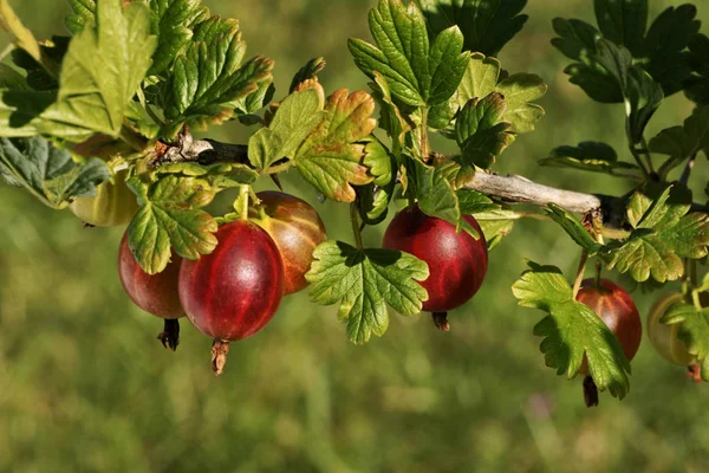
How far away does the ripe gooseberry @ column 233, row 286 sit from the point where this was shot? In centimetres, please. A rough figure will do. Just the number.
22
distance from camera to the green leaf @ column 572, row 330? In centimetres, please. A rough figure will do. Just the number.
24
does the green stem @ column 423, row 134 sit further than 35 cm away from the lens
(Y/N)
N
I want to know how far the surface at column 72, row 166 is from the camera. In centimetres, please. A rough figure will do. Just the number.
20
